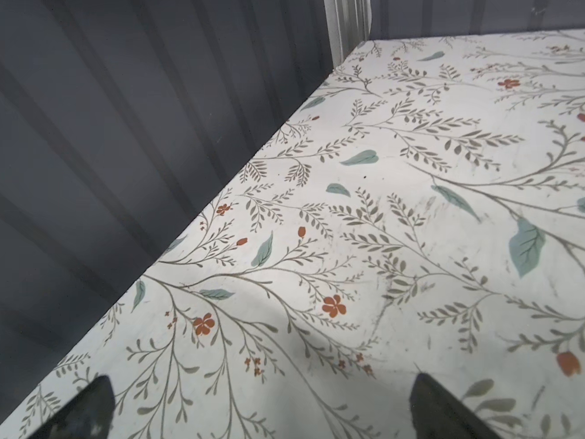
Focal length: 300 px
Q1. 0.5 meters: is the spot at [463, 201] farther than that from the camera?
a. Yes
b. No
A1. b

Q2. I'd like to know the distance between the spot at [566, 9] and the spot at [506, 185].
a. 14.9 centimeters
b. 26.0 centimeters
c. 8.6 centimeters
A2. b

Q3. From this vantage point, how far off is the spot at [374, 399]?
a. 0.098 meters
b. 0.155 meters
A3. b

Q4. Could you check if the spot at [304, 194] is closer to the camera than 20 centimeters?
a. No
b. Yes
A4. a

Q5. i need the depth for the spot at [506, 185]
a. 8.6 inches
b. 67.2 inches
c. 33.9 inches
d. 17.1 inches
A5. a

